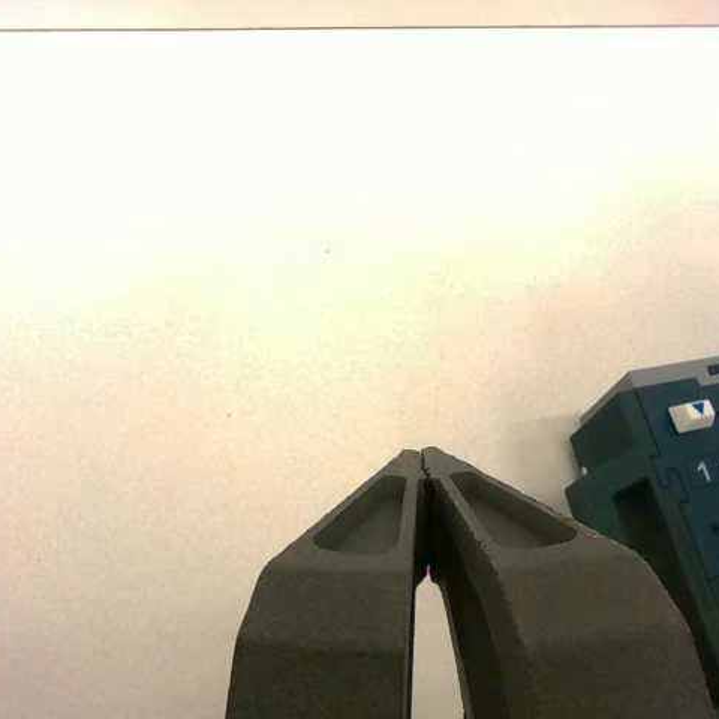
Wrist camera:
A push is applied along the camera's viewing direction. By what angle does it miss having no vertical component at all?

64 deg

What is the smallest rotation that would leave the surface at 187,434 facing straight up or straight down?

0 deg

